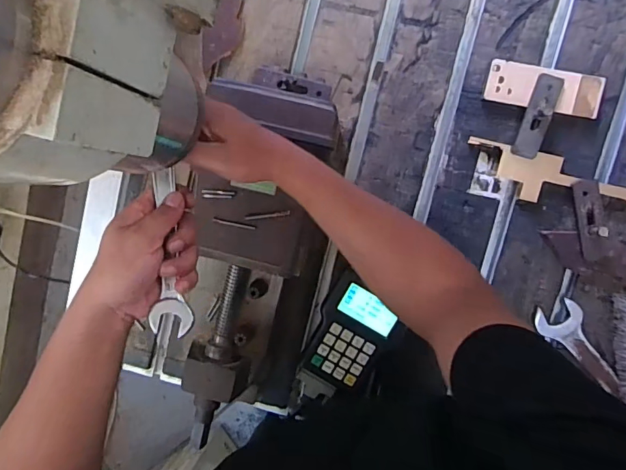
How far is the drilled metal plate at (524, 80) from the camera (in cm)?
55.0
